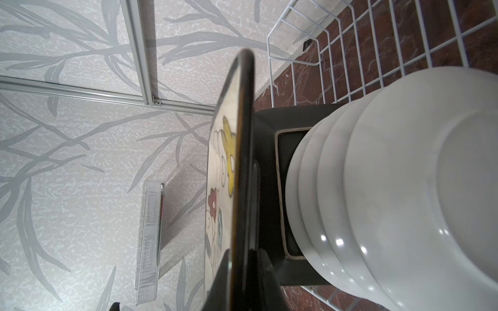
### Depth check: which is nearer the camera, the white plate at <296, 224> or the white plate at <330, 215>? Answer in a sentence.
In the comparison between the white plate at <296, 224> and the white plate at <330, 215>, the closer to the camera is the white plate at <330, 215>.

